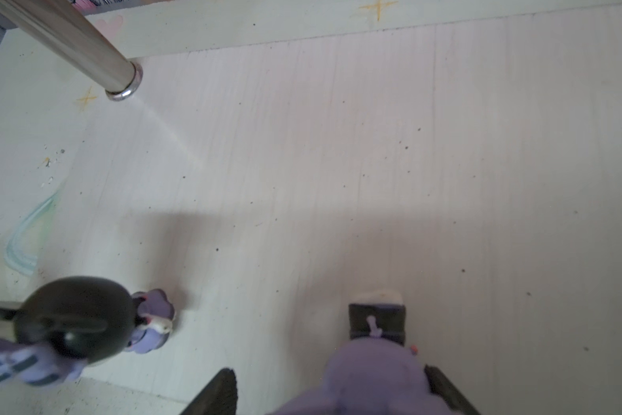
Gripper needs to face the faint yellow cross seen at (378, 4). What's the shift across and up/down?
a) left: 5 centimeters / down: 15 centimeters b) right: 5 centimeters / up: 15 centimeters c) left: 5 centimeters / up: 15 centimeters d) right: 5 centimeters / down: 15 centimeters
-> b) right: 5 centimeters / up: 15 centimeters
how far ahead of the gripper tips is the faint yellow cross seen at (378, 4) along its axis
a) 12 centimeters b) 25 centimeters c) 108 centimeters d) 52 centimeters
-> b) 25 centimeters
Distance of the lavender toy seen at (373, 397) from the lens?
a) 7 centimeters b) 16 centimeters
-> a) 7 centimeters
